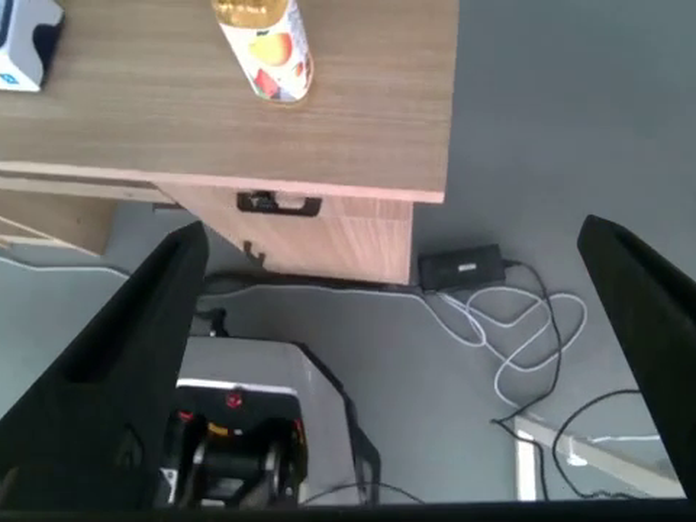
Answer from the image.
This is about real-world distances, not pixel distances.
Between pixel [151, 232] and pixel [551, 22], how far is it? 127.9 cm
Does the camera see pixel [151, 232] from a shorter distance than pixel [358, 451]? no
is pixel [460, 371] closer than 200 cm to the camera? yes
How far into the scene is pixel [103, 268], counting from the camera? 128.8 cm
